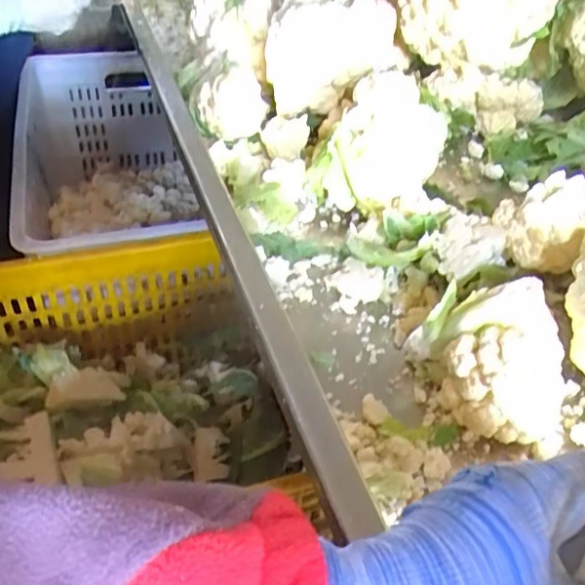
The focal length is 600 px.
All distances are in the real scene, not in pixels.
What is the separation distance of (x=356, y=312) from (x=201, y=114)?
0.774 ft

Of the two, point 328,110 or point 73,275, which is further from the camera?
point 73,275

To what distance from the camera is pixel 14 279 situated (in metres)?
0.647

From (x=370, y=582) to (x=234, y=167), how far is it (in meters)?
0.397

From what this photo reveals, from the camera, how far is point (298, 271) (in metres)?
0.463

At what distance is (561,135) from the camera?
57.4 centimetres

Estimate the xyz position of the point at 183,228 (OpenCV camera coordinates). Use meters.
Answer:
(-0.130, -0.077, 0.716)

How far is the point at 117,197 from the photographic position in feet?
2.962

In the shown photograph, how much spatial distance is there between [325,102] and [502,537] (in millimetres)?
443

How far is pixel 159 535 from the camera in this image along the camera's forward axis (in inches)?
7.40

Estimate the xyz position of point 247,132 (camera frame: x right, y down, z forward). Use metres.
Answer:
(-0.043, -0.151, 0.561)

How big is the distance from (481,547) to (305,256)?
0.298 m

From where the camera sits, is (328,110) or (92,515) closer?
(92,515)

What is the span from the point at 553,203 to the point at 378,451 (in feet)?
0.691

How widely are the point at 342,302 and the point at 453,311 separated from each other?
0.095 m

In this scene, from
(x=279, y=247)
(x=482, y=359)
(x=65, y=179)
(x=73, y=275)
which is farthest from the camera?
(x=65, y=179)

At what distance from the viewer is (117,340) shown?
0.784 m

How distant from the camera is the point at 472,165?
601mm

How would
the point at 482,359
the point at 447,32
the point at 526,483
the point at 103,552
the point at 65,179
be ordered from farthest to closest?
the point at 65,179
the point at 447,32
the point at 482,359
the point at 526,483
the point at 103,552

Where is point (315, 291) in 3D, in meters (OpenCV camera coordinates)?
(0.017, -0.001, 0.455)

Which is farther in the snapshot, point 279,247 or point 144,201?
point 144,201

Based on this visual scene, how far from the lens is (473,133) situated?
64.2 cm

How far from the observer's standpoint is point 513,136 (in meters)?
0.625
